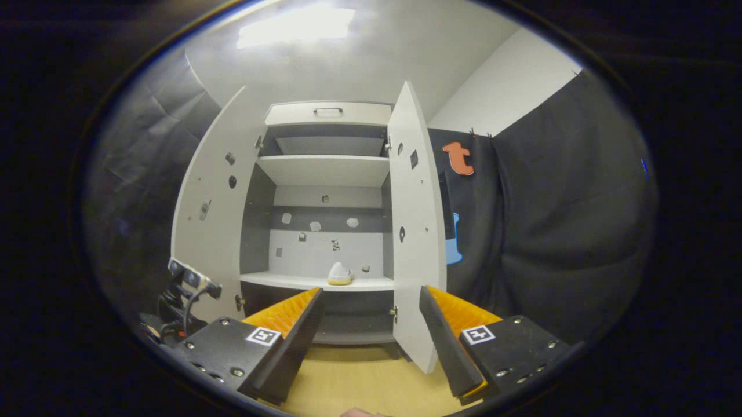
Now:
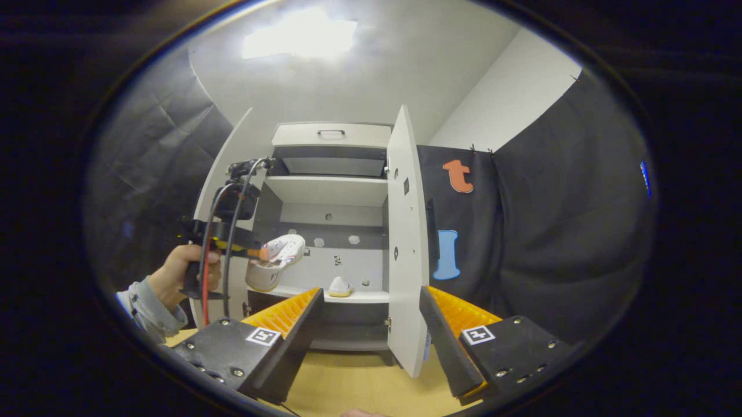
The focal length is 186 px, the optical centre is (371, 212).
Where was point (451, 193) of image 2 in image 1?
[452, 176]
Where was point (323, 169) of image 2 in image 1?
[318, 150]
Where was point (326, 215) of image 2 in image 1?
[322, 197]
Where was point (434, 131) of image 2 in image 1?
[432, 114]
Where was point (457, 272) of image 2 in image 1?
[459, 257]
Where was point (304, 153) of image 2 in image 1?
[299, 133]
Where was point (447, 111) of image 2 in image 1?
[445, 96]
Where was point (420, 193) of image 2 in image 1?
[432, 164]
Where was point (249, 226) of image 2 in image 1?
[240, 210]
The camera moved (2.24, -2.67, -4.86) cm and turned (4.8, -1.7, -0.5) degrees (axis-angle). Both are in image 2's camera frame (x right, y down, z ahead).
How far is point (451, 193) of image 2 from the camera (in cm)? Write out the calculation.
In image 1: (452, 176)
Lens distortion: too large to triangulate
Depth: about 114.5 cm
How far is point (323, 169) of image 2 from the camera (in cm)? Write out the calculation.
In image 1: (318, 150)
Lens distortion: too large to triangulate
Depth: about 92.3 cm
